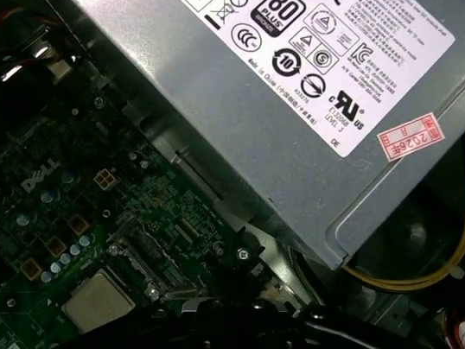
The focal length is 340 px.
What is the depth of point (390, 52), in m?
0.082
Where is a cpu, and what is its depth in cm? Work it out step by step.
Location: (98, 301)
Opposite edges: (74, 324), (119, 286)
Apparent span = √((119 − 74)² + (324 − 286)²) = 59 px
Actual span ≈ 3.3 cm
Distance from the camera = focal length × actual span ÷ apparent span = 340 × 3.3 ÷ 59 = 19.0 cm
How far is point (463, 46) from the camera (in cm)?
8.3
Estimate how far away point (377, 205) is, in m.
0.077
